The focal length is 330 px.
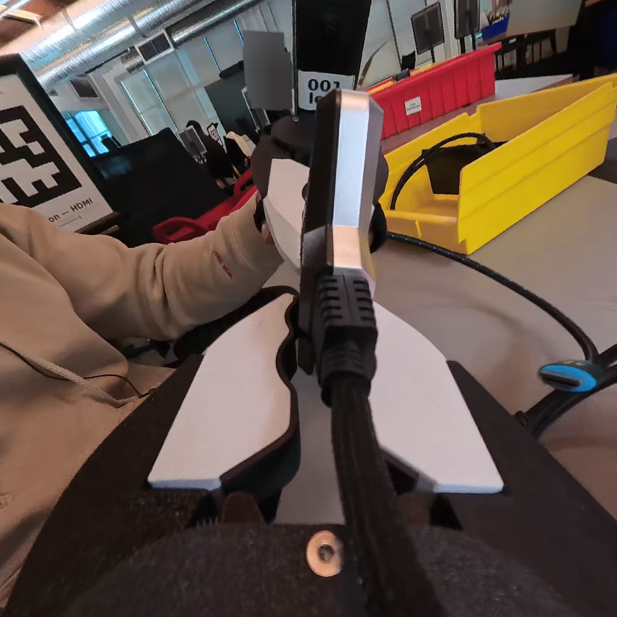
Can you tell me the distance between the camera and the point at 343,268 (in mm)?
86

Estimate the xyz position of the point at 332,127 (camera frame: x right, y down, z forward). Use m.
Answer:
(0.007, -0.048, 0.090)

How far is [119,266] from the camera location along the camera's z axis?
41.9 cm

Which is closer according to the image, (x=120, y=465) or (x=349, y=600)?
(x=349, y=600)

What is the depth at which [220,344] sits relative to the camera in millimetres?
100

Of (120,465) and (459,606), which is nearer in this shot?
(459,606)

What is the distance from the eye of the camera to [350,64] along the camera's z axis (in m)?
0.22

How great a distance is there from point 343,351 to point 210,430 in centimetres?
3.4

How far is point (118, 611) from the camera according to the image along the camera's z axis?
4.3cm

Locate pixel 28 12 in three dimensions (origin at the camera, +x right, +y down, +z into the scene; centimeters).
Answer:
(-346.6, -367.2, 451.1)

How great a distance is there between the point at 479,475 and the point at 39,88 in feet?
3.02

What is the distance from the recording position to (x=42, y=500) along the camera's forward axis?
0.838 feet

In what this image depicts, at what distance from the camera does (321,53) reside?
21.8 cm

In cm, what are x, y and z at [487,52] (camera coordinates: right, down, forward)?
(42.7, -60.6, 78.8)

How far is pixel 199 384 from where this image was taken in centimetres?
8.5

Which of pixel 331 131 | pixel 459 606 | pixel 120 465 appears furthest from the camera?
pixel 331 131

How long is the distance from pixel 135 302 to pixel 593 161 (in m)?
0.62

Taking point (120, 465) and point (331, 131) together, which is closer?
point (120, 465)

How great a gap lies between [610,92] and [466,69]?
0.54 meters

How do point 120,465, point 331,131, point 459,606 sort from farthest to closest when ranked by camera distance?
point 331,131 > point 120,465 > point 459,606

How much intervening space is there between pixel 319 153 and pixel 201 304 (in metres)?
0.35

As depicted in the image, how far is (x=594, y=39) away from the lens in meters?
2.60

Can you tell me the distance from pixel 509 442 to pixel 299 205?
0.538 feet
